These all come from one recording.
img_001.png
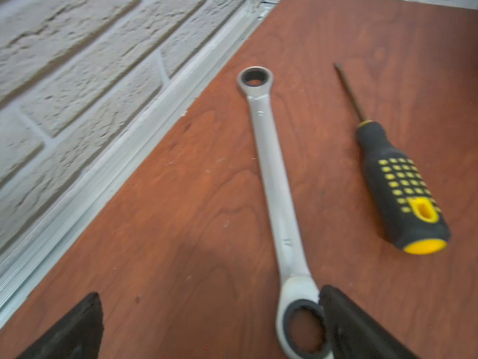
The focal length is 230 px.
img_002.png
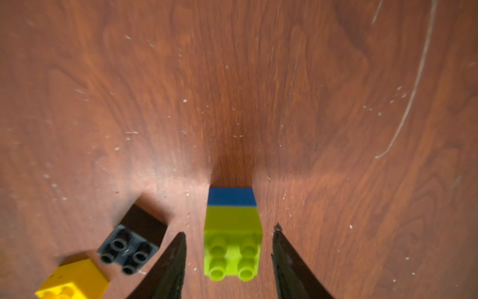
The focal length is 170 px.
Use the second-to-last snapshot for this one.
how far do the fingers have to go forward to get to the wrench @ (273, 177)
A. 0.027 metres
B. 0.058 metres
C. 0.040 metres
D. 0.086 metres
D
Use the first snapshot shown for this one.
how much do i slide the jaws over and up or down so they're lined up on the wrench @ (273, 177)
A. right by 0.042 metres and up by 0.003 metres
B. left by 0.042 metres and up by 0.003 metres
A
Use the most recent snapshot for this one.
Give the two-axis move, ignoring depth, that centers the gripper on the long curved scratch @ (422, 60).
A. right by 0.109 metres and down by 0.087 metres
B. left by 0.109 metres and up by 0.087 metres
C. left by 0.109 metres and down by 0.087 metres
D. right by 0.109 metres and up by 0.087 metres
D
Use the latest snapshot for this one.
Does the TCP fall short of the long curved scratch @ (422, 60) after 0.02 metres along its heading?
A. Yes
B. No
A
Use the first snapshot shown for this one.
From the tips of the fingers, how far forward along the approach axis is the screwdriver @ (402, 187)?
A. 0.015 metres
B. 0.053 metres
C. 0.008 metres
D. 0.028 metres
B
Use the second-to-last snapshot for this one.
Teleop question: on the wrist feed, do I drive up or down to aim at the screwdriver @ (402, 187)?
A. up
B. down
A
